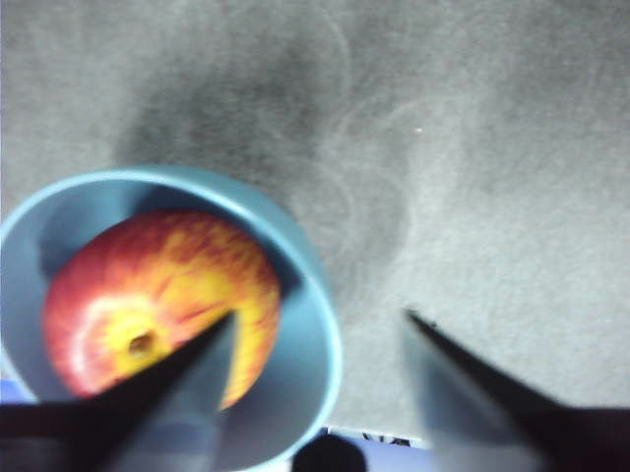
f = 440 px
The offset in depth of the spot at x=388, y=307 relative to the spot at x=330, y=103 is three centimetres.
The estimated depth of the spot at x=430, y=291 from the camera is nineteen centimetres.
The spot at x=407, y=253 has a depth from the camera of eighteen centimetres.
